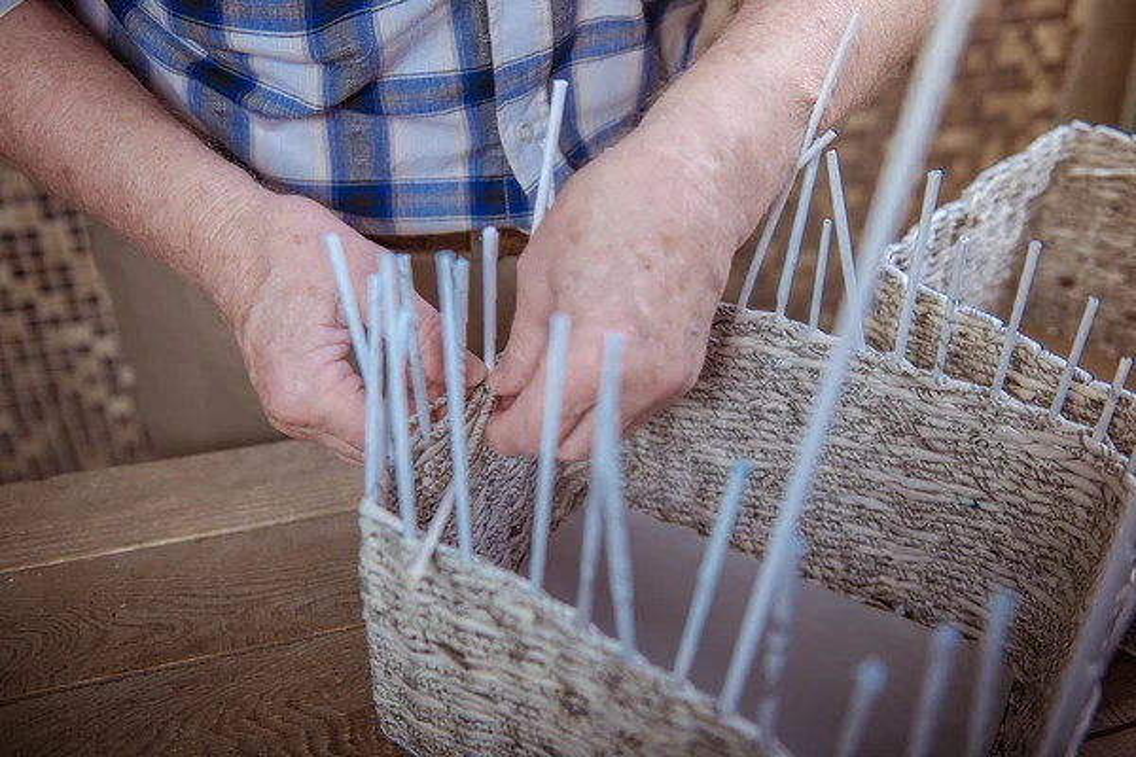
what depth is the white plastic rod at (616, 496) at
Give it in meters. roughly 0.418 m
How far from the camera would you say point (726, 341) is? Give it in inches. roughly 23.4 in
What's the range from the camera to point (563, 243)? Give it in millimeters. roughly 526 mm
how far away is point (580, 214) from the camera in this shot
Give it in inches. roughly 20.6 in
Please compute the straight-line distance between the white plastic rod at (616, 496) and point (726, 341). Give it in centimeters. roughly 19.2 cm
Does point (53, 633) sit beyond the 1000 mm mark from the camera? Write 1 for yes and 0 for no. 0
